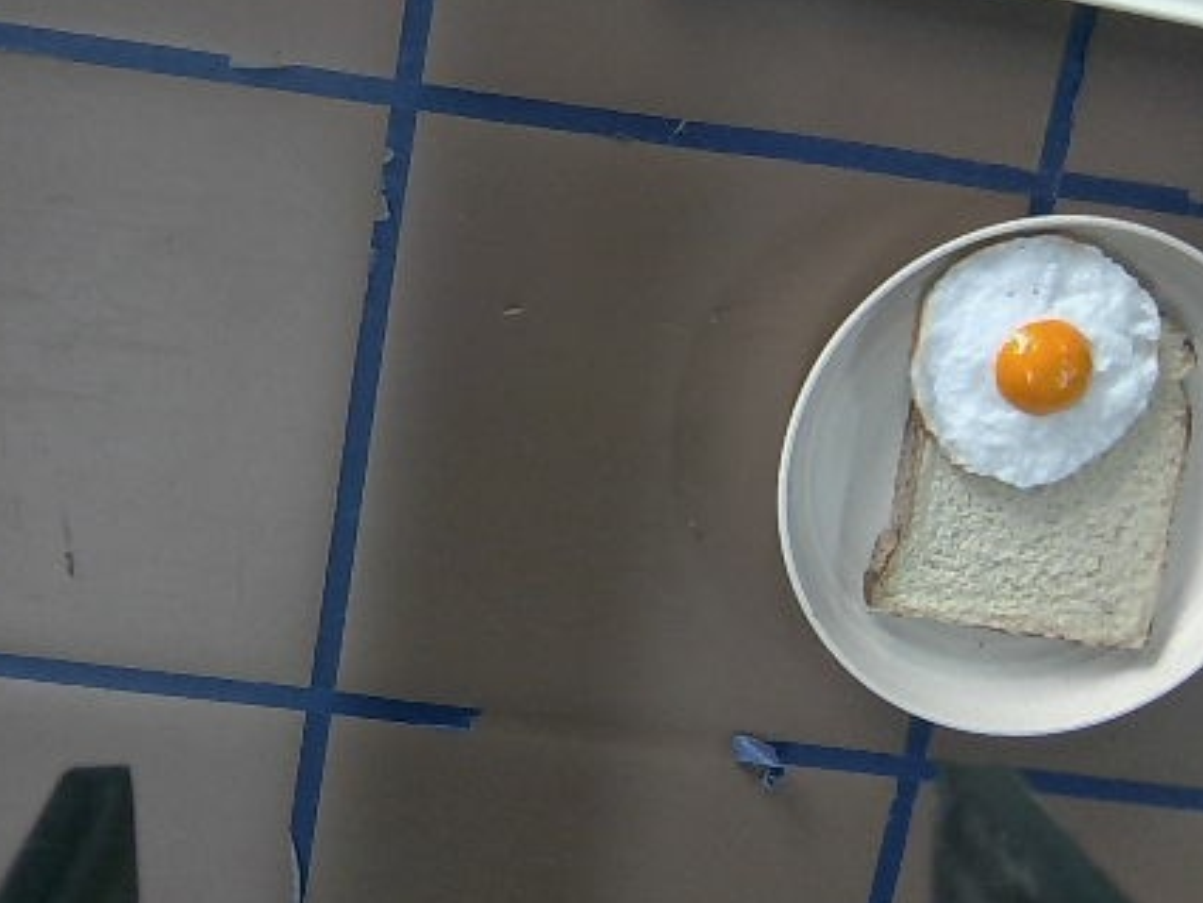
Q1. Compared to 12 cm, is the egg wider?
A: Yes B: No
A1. B: No

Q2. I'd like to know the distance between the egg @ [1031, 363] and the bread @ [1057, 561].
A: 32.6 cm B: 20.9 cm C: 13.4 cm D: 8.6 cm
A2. D: 8.6 cm

